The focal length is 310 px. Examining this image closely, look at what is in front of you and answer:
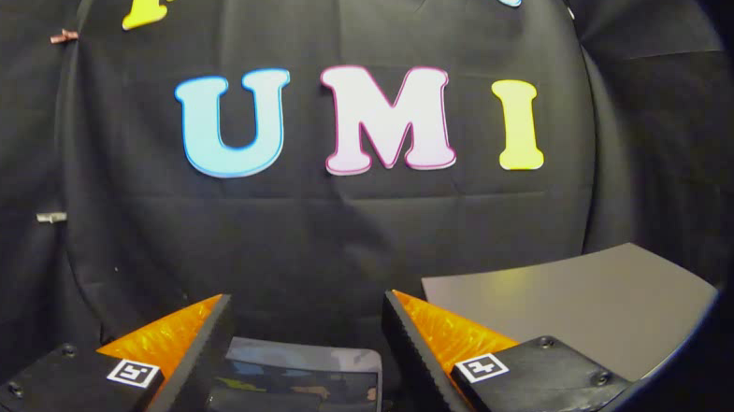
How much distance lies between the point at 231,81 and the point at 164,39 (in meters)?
0.32

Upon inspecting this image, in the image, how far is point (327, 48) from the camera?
28.01 inches

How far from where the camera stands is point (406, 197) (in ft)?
2.58

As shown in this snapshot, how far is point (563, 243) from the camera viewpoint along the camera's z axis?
86.1 cm

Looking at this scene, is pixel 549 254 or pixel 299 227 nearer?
pixel 299 227

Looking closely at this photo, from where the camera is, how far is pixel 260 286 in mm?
766

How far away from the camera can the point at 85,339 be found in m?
0.63

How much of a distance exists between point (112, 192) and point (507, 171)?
1166 millimetres

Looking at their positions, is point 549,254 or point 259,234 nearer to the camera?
point 259,234

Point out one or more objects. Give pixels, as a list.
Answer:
- bare grey flat tabletop (591, 302)

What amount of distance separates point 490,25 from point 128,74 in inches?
45.93

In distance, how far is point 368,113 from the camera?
2.446 feet

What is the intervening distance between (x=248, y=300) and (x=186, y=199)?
14.23 inches

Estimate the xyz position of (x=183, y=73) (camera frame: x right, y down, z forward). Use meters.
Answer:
(-0.503, -0.425, 0.669)

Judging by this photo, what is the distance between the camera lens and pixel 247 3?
2.165 feet

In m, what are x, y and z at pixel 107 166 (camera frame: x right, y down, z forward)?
(-0.768, -0.115, 0.667)

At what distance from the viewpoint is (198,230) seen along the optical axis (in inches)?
28.61
